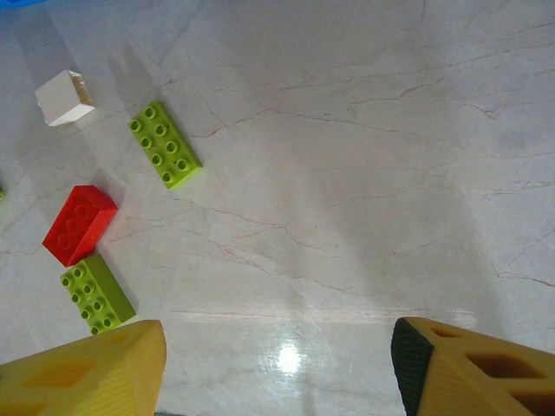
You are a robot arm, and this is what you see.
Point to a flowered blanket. not found
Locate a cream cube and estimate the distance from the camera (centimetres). <65, 97>, 27 centimeters
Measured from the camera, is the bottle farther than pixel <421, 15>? no bottle in this image
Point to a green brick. <165, 144>
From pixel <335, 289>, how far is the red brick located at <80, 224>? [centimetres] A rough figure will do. ~21 centimeters
